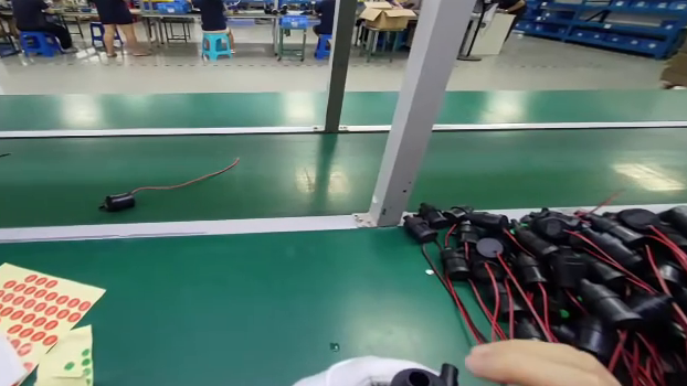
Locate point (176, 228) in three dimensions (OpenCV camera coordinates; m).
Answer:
(-0.273, 0.079, 0.563)

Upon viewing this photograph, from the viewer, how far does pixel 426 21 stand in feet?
1.211

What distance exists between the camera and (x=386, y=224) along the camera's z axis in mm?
636

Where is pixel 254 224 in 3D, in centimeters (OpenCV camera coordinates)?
(-15.1, 7.1, 60.2)

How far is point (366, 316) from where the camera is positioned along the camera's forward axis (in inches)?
19.69

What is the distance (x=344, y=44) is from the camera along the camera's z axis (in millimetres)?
744

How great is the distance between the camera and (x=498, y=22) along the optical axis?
196.71 inches

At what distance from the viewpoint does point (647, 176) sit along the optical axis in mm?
1878

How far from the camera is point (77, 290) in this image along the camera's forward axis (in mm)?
457

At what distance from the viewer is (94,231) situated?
20.78 inches

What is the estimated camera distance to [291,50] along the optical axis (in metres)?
4.485
